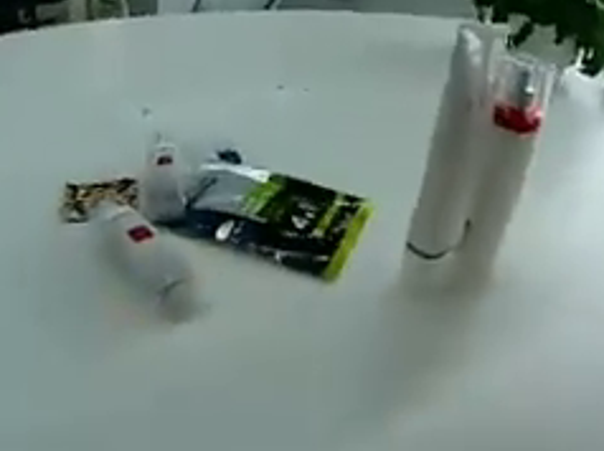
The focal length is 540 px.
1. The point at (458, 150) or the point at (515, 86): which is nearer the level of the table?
point at (458, 150)
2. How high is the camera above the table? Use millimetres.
228
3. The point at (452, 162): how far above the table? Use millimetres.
103
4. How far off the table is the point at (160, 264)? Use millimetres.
26
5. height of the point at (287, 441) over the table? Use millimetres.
0
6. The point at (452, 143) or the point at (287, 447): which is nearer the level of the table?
point at (287, 447)
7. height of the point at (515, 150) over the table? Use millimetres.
108
